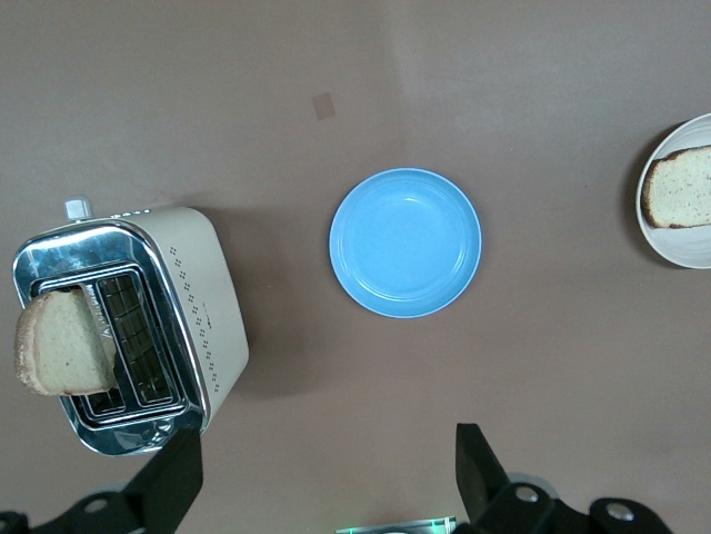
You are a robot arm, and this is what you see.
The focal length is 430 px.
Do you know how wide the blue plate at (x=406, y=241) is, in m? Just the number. 0.202
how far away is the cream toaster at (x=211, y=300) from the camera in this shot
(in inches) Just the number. 19.8
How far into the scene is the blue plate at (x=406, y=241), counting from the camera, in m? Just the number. 0.578
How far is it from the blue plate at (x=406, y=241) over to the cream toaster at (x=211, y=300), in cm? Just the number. 25.8
